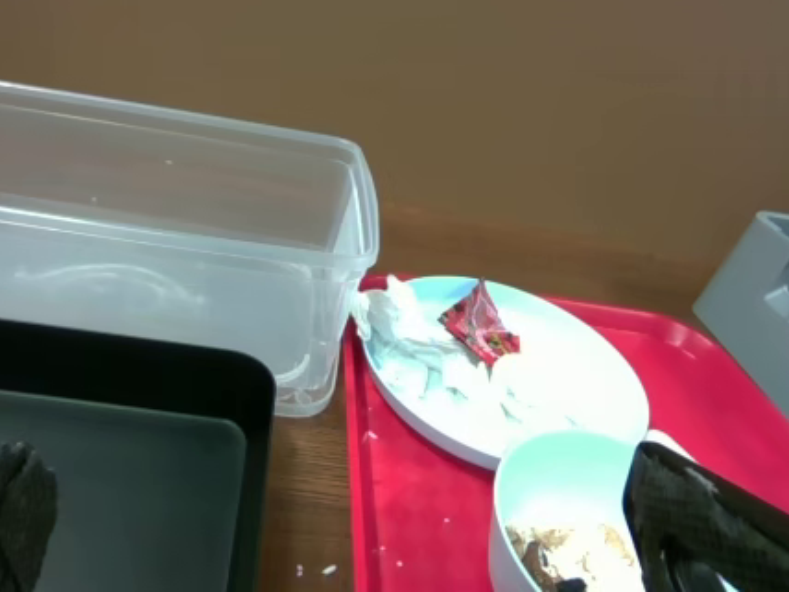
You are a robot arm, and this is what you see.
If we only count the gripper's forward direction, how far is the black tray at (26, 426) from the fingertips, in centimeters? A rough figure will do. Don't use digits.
Sixteen centimetres
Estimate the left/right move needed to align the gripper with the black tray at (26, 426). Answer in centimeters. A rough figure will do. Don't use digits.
Sixteen centimetres to the left
